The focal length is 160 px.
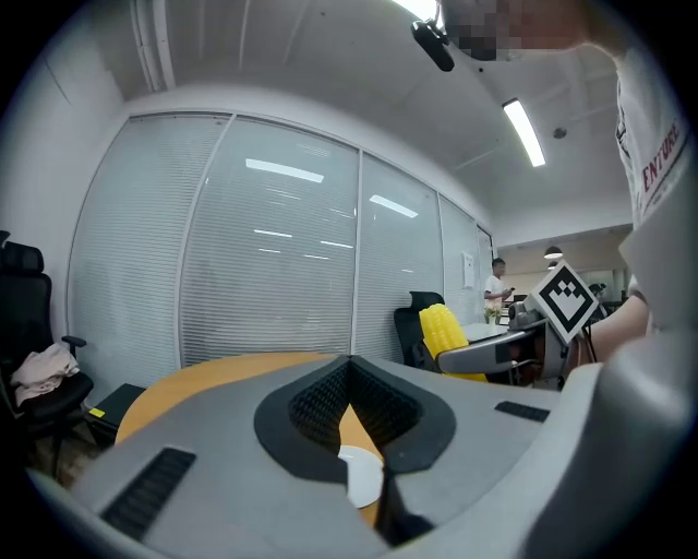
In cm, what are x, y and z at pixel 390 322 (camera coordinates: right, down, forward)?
(32.1, 34.8, 121.8)

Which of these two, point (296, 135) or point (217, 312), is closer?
point (217, 312)

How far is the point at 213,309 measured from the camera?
2.401 feet

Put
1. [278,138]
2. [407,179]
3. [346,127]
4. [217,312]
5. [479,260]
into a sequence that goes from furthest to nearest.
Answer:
[479,260] → [407,179] → [346,127] → [278,138] → [217,312]

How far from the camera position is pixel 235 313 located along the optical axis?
783 mm

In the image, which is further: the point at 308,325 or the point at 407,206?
the point at 407,206

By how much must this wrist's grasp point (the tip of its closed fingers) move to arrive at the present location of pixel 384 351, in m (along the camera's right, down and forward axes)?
(0.260, 0.506, 1.062)

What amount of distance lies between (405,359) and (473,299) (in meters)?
1.598

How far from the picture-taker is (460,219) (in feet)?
6.310

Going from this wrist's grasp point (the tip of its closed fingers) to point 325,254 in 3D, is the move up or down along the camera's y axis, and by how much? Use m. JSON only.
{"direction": "up", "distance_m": 0.197}

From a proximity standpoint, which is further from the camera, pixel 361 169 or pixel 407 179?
pixel 407 179

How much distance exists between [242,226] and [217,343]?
668 mm

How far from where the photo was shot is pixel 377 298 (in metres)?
1.177

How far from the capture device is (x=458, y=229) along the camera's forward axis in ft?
6.071

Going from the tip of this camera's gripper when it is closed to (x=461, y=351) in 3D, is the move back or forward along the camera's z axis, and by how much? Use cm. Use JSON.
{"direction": "forward", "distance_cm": 4.1}

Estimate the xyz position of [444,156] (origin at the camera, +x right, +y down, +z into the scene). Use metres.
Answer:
(1.439, -1.826, 1.952)

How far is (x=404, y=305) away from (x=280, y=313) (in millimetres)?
928

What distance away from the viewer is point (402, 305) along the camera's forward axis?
128.5 cm

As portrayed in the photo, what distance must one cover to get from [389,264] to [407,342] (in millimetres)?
596

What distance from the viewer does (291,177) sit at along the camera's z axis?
37.83 inches

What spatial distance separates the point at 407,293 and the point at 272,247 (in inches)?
41.96

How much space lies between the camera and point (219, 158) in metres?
0.745

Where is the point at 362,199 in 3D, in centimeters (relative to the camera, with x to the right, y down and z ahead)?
(10.3, -59.9, 118.7)

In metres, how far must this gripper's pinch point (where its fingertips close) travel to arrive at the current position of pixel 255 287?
0.902

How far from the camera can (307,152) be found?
1.015 m

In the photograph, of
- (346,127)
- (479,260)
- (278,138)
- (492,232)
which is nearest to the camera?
(278,138)

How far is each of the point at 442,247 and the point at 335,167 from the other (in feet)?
4.323
